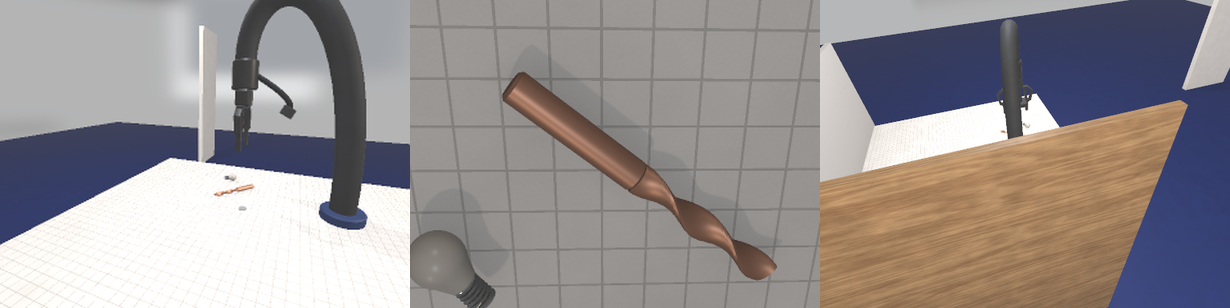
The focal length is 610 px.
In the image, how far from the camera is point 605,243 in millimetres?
245

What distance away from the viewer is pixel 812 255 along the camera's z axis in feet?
0.822

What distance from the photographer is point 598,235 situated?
0.798 feet

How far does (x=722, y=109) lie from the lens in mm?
222

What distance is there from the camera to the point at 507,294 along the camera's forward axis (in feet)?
0.834

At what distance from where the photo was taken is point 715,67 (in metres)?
0.216

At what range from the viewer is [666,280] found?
25.4 cm

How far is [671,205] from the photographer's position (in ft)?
0.741
